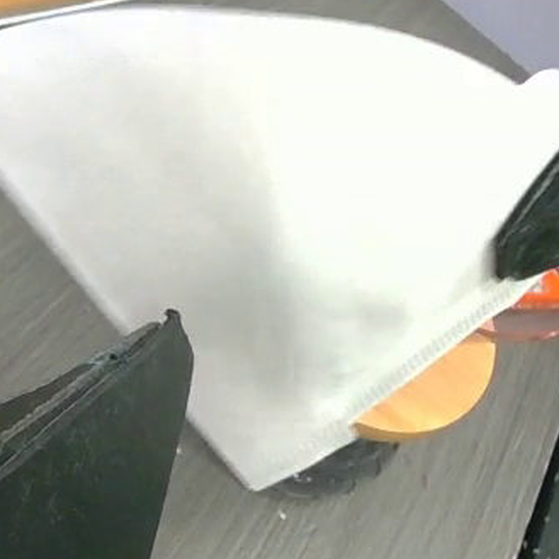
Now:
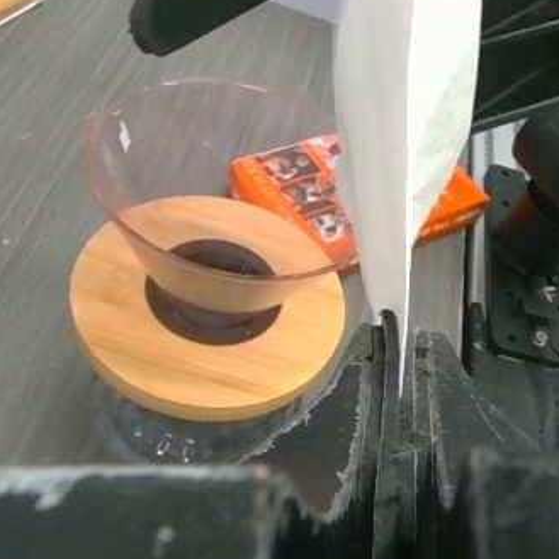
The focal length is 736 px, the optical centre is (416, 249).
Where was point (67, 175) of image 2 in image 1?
hidden
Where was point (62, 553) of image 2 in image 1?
on the gripper
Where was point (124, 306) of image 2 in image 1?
hidden
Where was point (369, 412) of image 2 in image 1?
on the gripper
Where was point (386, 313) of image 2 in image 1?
moved
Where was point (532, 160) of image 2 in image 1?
out of view
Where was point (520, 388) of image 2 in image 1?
out of view
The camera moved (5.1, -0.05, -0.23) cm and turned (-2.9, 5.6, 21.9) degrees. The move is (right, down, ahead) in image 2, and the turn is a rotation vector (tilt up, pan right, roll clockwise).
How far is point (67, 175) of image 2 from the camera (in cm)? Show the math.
Match in image 1: hidden, so can't triangulate
Depth by eye: about 48.4 cm
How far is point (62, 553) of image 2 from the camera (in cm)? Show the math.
Match in image 1: it moves with the camera, so can't triangulate
Depth by eye: about 3.1 cm
